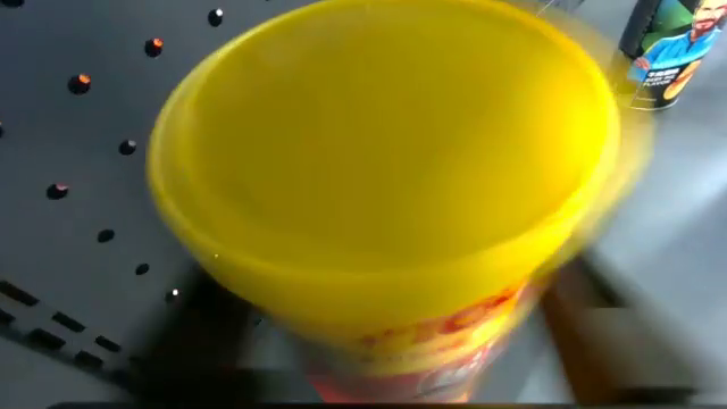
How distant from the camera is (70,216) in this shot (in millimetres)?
139

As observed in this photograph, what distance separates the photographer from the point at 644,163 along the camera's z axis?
32.1 centimetres

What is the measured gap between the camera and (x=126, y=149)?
144mm

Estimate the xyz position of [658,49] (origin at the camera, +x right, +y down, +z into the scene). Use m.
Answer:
(0.239, -0.132, 0.303)

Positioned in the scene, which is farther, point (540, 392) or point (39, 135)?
point (540, 392)

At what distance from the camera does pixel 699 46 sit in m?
0.29

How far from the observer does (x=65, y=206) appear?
5.36 inches

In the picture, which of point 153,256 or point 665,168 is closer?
point 153,256

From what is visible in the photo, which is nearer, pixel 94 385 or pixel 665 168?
pixel 94 385

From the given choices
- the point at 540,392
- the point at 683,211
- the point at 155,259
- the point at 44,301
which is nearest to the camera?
the point at 44,301

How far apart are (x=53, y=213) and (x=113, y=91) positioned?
0.05m

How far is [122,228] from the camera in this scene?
0.510 ft

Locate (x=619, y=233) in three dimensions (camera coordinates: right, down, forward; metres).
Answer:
(0.189, 0.016, 0.276)

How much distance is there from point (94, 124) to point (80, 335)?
0.10 m

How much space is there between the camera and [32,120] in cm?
11.9

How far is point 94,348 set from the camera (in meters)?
0.17

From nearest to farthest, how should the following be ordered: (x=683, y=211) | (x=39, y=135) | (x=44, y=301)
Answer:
1. (x=39, y=135)
2. (x=44, y=301)
3. (x=683, y=211)

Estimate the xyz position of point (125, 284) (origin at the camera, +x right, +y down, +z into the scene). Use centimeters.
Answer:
(-10.8, 3.3, 16.8)

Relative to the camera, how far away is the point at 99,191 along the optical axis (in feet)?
0.47

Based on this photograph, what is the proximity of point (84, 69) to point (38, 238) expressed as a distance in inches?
2.49

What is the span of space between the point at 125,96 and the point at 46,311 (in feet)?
0.30

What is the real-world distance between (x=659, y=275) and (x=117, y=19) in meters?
0.33

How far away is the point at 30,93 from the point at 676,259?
356 millimetres
